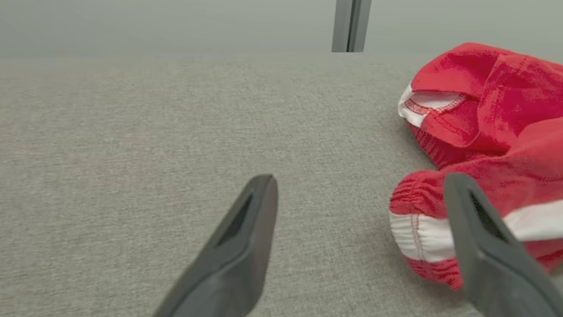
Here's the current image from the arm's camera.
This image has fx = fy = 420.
- Let me know the depth of the red garment at pixel <559, 146>. [millimeters] No need to be exact. Tell me briefly.
- Roughly 175 mm from the viewpoint.
- Let me know the depth of pixel <98, 30>. [millimeters] No need to be exact. Tell me briefly.
- Roughly 701 mm from the viewpoint.
- Let me know the depth of pixel <109, 136>. [millimeters] No need to be exact. Tell me briefly.
- Roughly 299 mm from the viewpoint.
- Let me know the depth of pixel <158, 31>. [millimeters] No need to be exact. Tell me briefly.
- Roughly 715 mm from the viewpoint.
- Let me know the depth of pixel <407, 101>. [millimeters] No need to be exact. Tell me briefly.
- Roughly 291 mm from the viewpoint.
